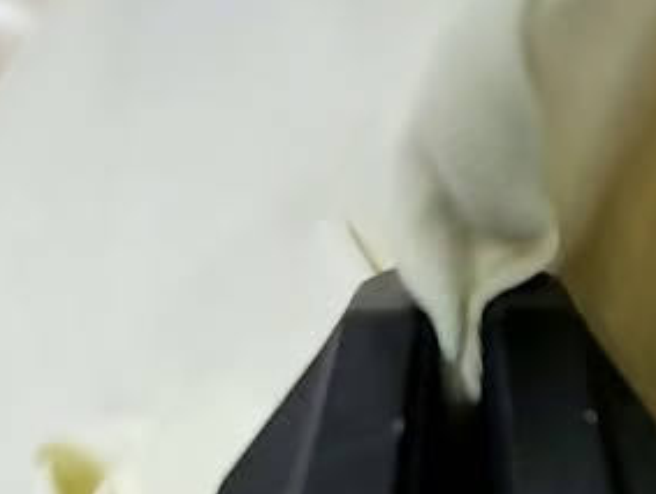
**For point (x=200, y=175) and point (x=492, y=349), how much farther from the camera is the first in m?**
Approximately 0.124 meters.

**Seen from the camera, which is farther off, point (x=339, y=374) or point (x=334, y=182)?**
Point (x=334, y=182).

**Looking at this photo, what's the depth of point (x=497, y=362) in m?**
Approximately 0.066 meters.

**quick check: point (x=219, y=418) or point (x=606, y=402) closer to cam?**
Point (x=606, y=402).

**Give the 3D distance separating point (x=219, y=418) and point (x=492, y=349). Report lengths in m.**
Approximately 0.107 meters.

